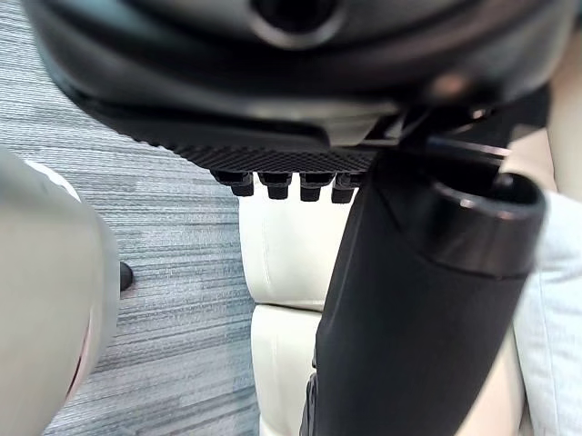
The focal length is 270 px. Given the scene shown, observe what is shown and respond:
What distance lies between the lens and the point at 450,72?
43 mm

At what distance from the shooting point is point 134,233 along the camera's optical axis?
1.831ft

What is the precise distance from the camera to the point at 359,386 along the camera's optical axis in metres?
0.063

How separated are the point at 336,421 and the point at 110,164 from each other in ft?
2.134

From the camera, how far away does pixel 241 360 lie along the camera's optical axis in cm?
63.3

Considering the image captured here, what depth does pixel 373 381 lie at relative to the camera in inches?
2.38

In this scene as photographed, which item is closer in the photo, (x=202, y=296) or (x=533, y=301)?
(x=533, y=301)

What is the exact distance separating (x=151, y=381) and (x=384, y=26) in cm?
68.9

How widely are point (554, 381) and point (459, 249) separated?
1.562 feet

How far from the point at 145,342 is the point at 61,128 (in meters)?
0.453

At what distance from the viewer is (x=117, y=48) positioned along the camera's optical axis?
0.129 feet

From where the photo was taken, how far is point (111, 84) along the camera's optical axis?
0.145 ft

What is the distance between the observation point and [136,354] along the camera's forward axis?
544 mm

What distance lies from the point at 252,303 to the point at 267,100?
2.120 ft

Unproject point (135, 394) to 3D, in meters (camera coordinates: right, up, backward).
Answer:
(-0.333, -0.322, -0.537)

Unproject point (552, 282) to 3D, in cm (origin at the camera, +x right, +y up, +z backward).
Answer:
(32.8, -6.5, -35.4)

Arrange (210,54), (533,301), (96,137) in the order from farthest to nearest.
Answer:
(96,137), (533,301), (210,54)

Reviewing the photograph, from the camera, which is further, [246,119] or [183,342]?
[183,342]

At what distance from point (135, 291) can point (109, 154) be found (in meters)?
0.283

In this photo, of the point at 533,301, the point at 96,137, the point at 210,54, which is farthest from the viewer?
the point at 96,137

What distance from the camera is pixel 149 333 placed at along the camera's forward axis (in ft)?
1.828

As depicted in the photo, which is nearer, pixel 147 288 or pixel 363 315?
pixel 363 315

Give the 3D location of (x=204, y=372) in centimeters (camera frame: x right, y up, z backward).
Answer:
(-21.7, -30.8, -59.6)
